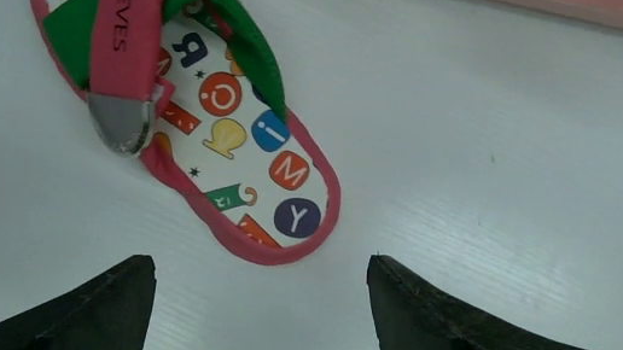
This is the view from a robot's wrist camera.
Left or right: which direction should I push the flip-flop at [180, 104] to widen its gap from the photo's centre line? left
Which way does the flip-flop travel if it's shoved inward, toward the photo's middle, left or right? right
